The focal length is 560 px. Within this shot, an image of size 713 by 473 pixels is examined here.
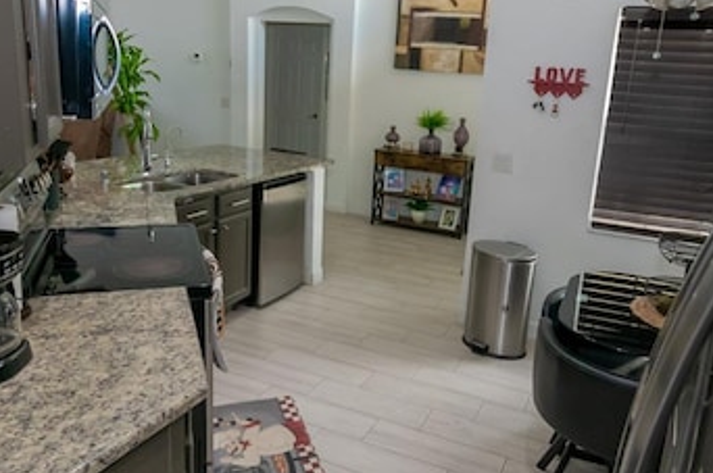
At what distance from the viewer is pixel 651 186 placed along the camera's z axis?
3.07 m

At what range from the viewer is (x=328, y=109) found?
5.99 m

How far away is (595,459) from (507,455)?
0.37m

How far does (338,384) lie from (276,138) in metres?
4.04

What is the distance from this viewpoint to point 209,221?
3159 mm

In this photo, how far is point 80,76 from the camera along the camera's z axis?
149 centimetres

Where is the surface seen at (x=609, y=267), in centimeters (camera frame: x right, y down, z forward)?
(146, 17, 323)

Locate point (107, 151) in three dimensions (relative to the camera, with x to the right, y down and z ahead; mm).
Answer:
(-2915, -1022, 6580)

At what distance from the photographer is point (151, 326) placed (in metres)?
1.47

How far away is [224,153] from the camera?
161 inches

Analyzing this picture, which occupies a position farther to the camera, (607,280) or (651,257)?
(651,257)

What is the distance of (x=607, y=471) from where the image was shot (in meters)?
2.35

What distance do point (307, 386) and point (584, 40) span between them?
2363 millimetres

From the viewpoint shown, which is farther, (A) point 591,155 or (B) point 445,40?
(B) point 445,40

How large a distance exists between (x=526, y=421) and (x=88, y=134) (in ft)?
17.4

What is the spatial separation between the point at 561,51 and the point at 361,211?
3453 millimetres

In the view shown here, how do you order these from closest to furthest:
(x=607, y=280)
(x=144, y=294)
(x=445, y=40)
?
(x=144, y=294), (x=607, y=280), (x=445, y=40)

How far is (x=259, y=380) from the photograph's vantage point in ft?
9.65

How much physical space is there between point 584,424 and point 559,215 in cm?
161

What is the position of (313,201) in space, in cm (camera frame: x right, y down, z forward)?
(-30, -26, 397)

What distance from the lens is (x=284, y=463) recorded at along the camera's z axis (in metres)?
2.34

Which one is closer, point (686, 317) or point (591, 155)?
point (686, 317)

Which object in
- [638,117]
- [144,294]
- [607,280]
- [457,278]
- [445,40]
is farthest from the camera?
[445,40]
